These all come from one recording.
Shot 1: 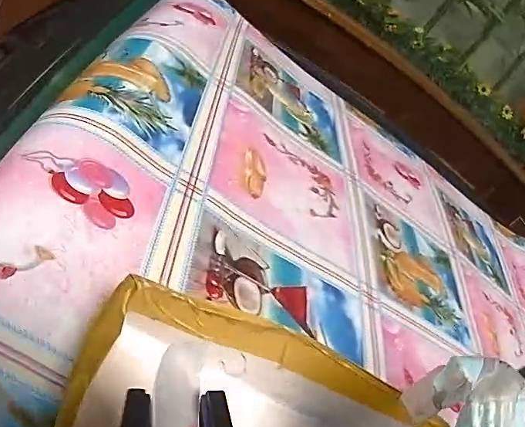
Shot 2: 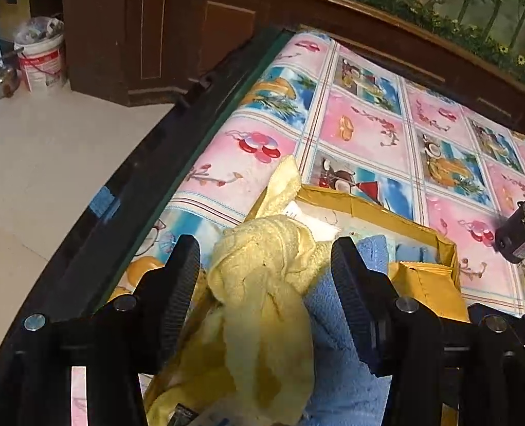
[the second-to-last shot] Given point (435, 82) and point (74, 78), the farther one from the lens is point (435, 82).
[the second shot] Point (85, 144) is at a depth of 49 inches.
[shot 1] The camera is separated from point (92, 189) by 9 inches.
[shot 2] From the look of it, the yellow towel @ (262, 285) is 6 inches from the camera.
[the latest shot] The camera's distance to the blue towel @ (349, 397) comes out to 6 inches.
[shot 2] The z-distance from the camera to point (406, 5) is 39 inches.
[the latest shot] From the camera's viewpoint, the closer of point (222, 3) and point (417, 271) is point (417, 271).
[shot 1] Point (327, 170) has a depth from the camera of 16 inches.
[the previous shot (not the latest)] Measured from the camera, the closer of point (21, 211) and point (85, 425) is point (85, 425).
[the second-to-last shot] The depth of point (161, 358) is 7 inches.
